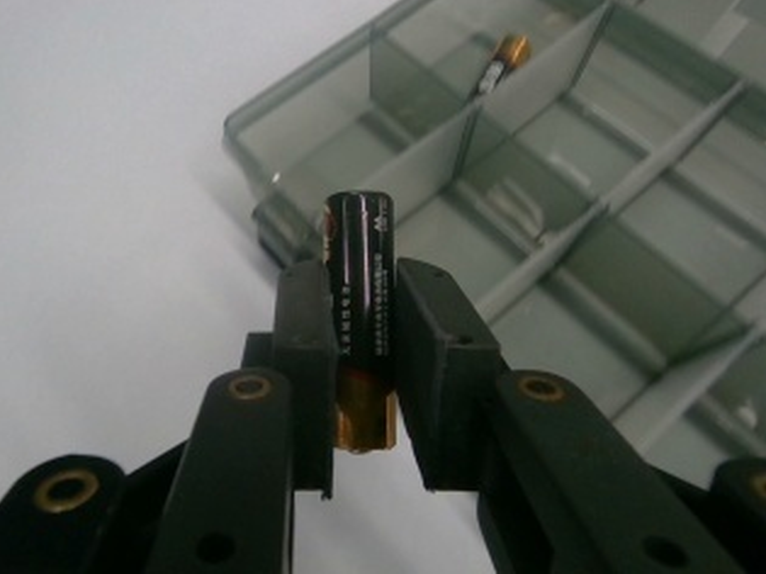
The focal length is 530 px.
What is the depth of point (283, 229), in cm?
16.4
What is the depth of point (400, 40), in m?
0.197
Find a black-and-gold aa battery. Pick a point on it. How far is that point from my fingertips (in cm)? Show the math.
Where the fingertips would meet: pixel (352, 312), depth ~ 11.2 cm
Black-and-gold aa battery: pixel (358, 210), depth ~ 10.1 cm
Forward = object depth - fingertip depth = 10.1 - 11.2 = -1.1 cm
Right of the fingertips ~ 0.0 cm
Down from the fingertips ~ -2.0 cm
Distance = sqrt(forward**2 + right**2 + down**2) = sqrt((-1.1)**2 + 0.0**2 + (-2.0)**2) = 2.3 cm
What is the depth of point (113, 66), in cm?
24.1
